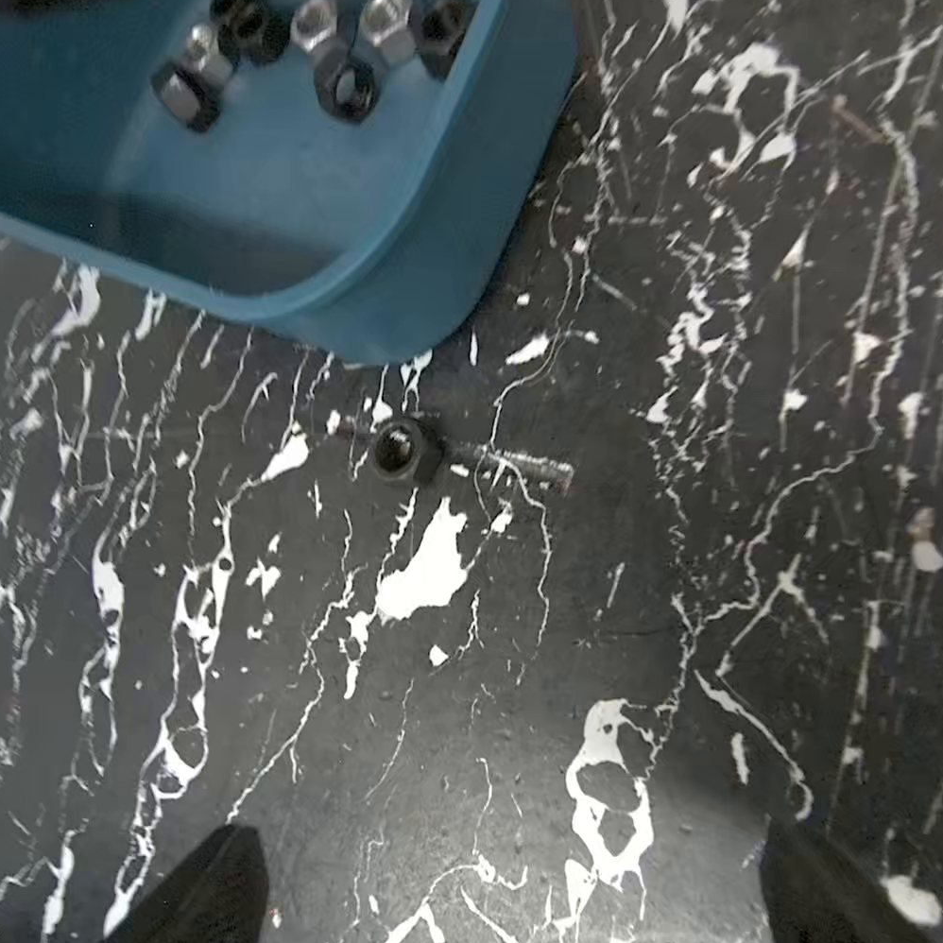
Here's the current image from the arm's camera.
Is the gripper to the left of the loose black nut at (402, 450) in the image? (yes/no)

No.

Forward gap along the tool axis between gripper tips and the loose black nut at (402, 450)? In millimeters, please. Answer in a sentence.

The approach depth from the fingertips to the loose black nut at (402, 450) is about 137 mm.

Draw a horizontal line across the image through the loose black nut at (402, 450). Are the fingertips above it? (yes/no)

No.

